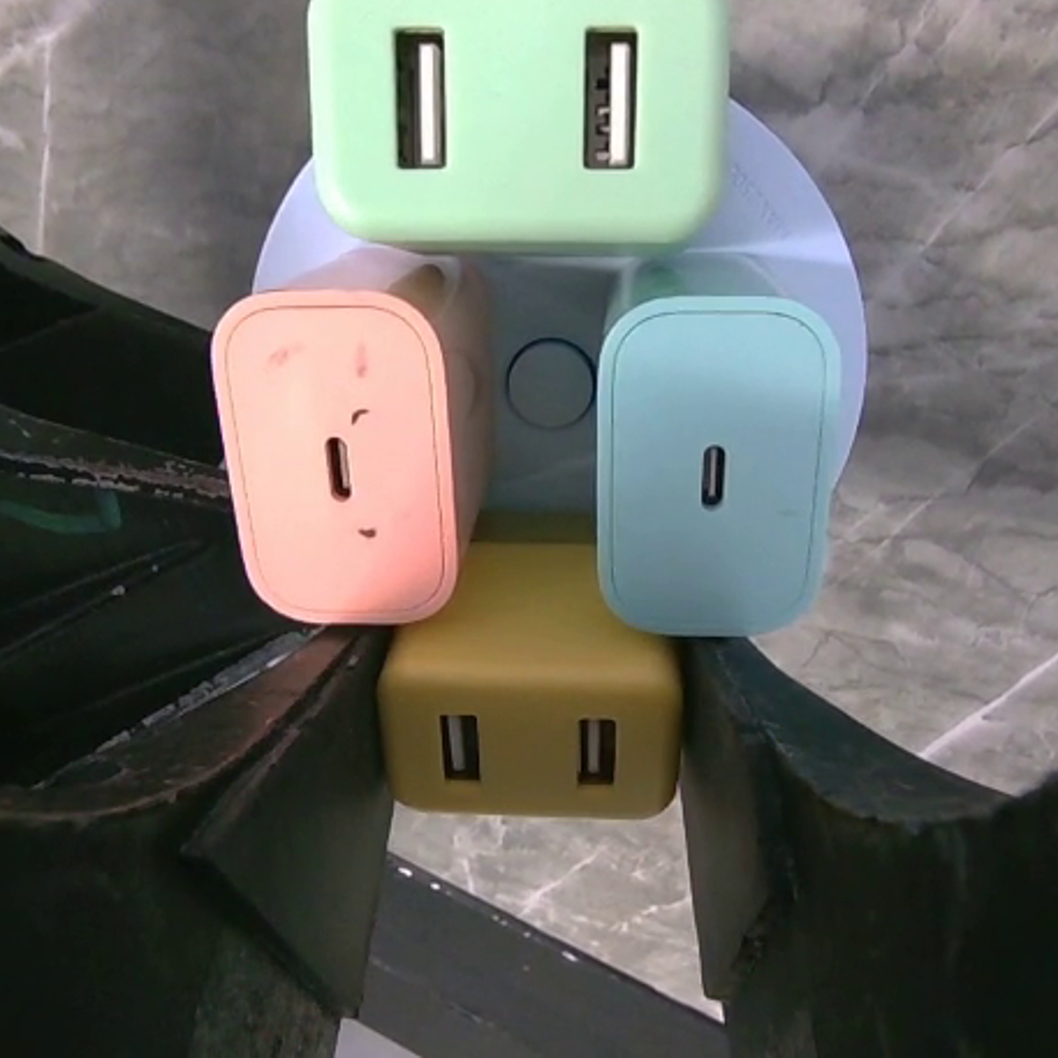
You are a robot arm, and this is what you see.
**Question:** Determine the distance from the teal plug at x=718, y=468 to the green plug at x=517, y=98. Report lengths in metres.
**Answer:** 0.05

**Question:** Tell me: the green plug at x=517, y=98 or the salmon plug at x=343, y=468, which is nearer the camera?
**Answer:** green plug

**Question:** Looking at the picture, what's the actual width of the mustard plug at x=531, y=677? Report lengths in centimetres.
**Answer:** 4

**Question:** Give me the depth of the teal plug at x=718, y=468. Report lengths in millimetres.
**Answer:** 107

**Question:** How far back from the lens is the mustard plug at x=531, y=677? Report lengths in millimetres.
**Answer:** 114

